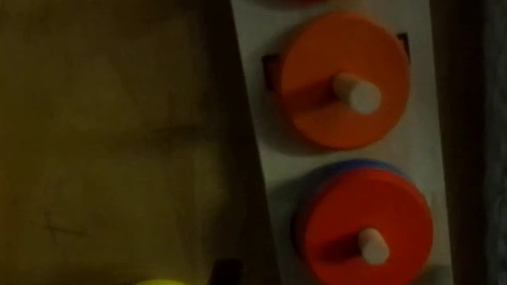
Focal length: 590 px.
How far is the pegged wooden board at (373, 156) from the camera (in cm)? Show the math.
True span ≈ 5.3 cm
Endpoints: (260, 166), (442, 150)
Apparent span = √((442 − 260)² + (166 − 150)²) = 183 px
Distance from the camera = focal length × true span / apparent span = 590 × 5.3 / 183 = 17.1 cm
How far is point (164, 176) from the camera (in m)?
0.183
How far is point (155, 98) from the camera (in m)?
0.176
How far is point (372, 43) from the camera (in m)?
0.154
